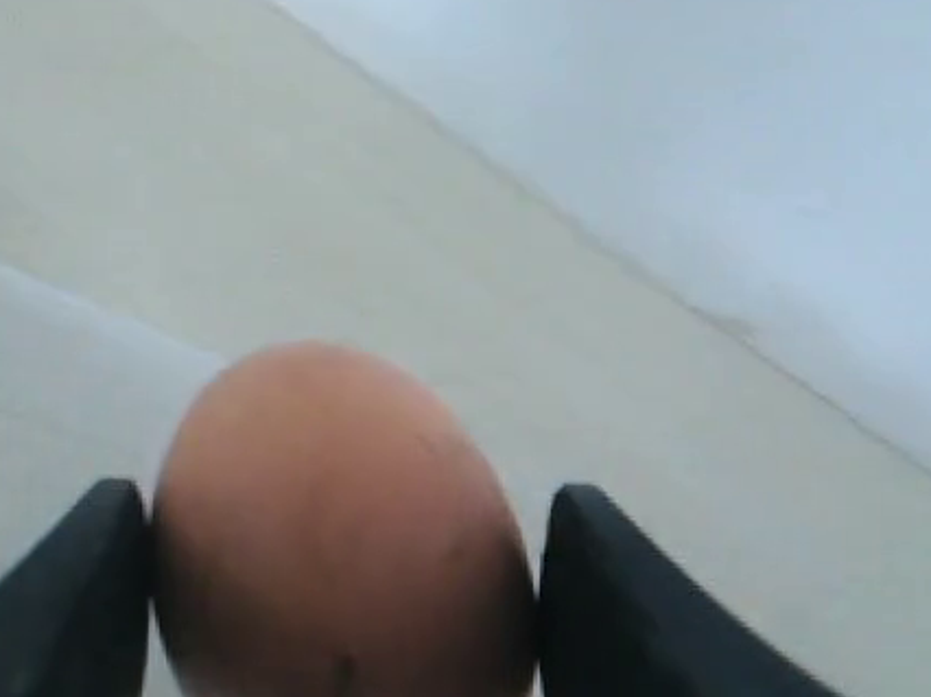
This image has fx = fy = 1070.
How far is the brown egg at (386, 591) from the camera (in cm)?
11.7
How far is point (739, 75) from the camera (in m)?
0.386
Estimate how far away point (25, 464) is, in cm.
32.3
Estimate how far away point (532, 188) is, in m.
0.462
